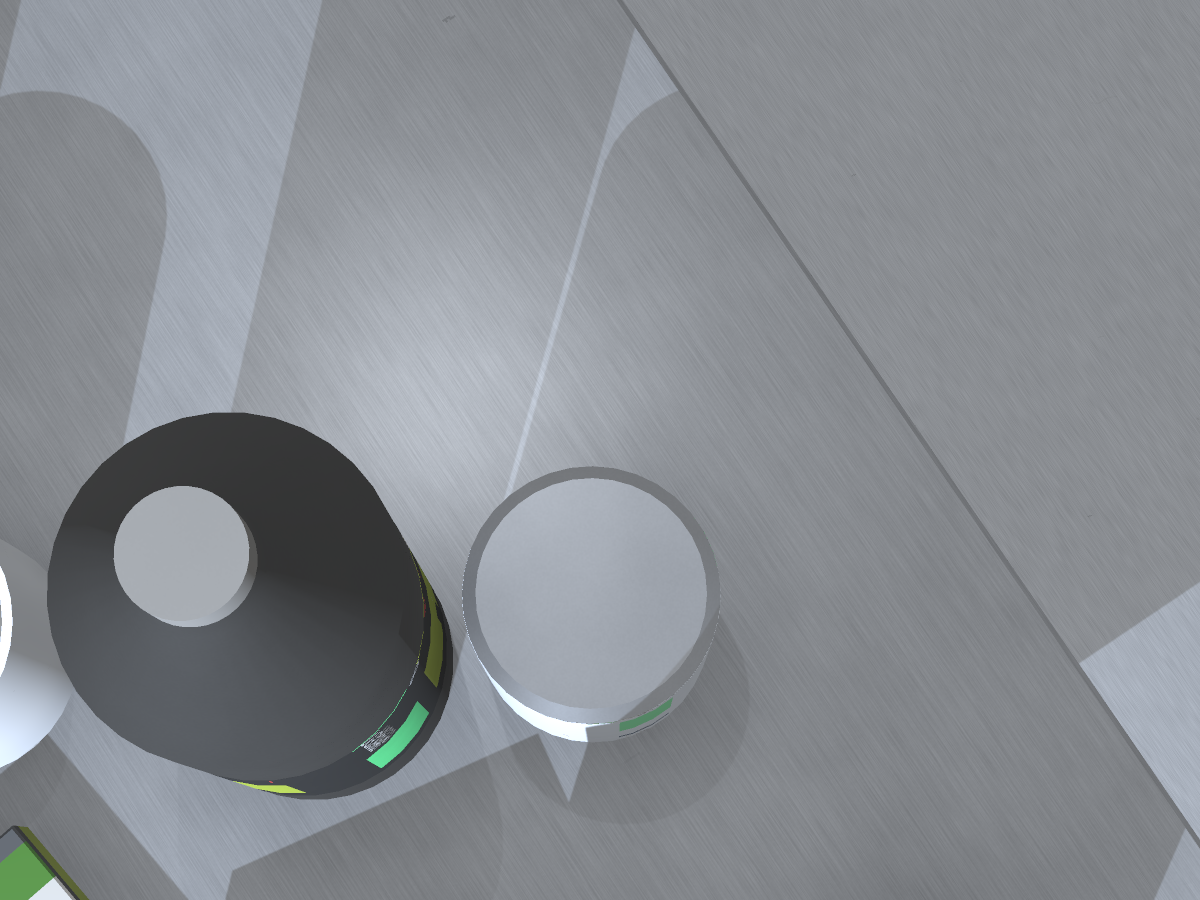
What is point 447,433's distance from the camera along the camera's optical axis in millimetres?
1007

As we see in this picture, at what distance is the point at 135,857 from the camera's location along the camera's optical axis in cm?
98.8

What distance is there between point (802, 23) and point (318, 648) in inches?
51.76

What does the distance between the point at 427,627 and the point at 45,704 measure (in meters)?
0.164

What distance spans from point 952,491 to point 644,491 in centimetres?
14.9

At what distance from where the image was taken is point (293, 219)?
40.05 inches

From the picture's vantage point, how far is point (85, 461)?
1.006m

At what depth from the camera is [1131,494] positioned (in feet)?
6.410

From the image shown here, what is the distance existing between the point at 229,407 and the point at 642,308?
0.137m

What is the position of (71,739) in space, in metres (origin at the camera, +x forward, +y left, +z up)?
(0.993, 0.168, -0.092)

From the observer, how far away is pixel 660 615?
2.912 ft

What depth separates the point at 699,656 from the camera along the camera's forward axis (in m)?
0.889

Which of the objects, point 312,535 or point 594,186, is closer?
point 312,535

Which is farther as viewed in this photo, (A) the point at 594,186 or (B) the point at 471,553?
(A) the point at 594,186

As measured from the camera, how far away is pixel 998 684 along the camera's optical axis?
3.262ft

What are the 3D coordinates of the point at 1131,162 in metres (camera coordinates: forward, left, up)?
(1.984, -0.338, 0.183)

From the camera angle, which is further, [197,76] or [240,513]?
[197,76]
